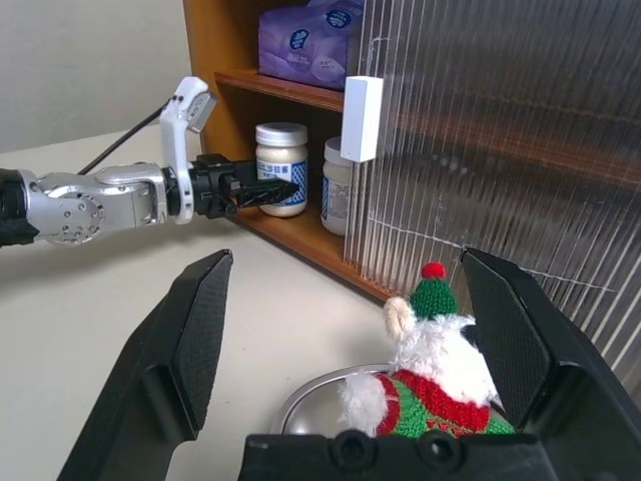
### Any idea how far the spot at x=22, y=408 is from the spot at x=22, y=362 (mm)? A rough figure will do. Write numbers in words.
forty-one millimetres

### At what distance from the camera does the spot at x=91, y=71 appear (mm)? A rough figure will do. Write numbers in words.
eight hundred thirty-one millimetres

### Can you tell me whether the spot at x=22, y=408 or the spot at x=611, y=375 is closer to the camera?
the spot at x=611, y=375

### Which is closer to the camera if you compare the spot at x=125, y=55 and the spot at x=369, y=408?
the spot at x=369, y=408

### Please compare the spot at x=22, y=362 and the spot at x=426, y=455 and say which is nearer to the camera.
the spot at x=426, y=455

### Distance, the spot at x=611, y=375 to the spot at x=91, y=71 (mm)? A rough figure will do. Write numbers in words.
one thousand two millimetres

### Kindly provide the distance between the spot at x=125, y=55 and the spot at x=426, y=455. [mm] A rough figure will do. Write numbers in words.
one thousand six millimetres

